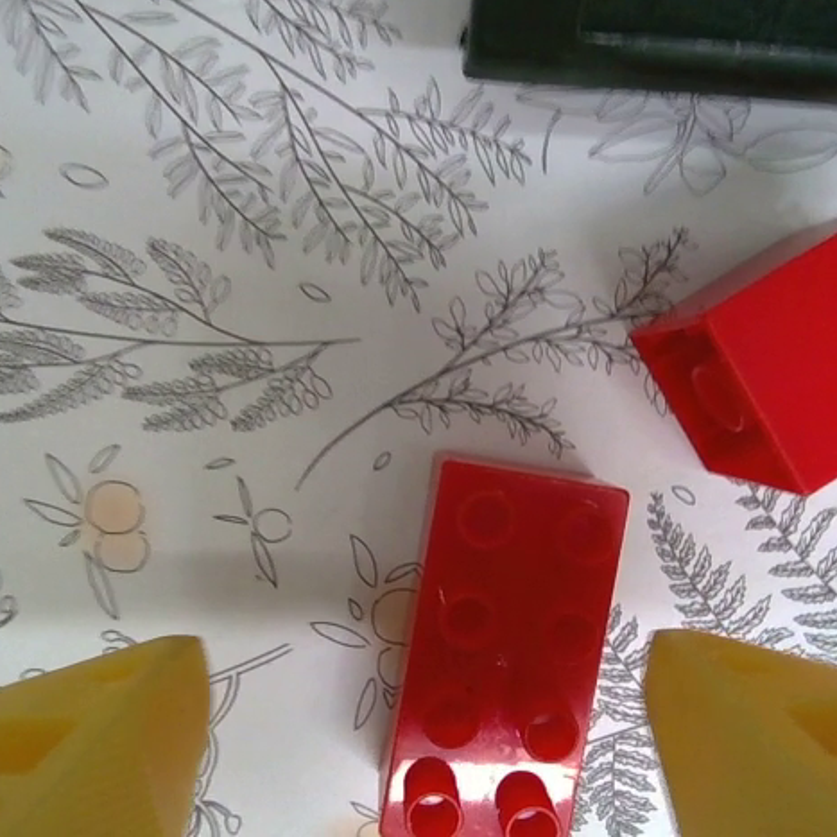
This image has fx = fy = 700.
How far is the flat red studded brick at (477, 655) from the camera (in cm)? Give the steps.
Actual span ≈ 3.2 cm
Endpoints: (408, 644), (597, 676)
Apparent span = √((597 - 408)² + (676 - 644)²) = 192 px
Depth = focal length × actual span / apparent span = 700 × 3.2 / 192 = 11.7 cm
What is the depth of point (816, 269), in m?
0.102
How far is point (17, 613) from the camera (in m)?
0.129
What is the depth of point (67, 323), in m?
0.128
